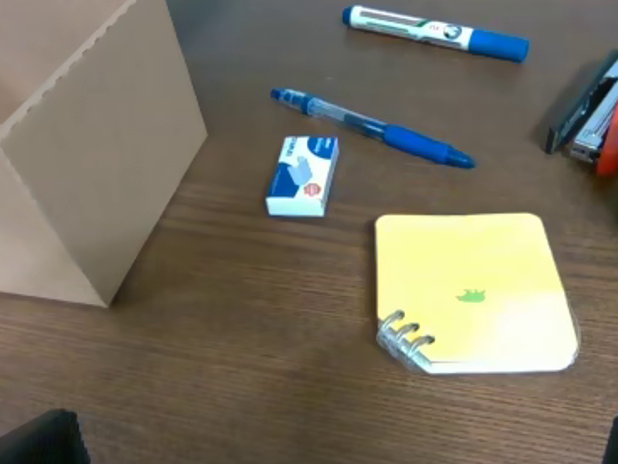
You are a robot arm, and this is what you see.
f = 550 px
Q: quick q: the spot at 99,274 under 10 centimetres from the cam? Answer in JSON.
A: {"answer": false}
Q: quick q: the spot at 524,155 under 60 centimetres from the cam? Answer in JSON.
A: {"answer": true}
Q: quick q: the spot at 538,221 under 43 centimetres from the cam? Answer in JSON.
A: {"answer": true}
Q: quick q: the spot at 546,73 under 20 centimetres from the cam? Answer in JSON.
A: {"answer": false}
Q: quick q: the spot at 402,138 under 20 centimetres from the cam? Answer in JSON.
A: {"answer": false}
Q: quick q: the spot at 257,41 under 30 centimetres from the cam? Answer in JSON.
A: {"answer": false}
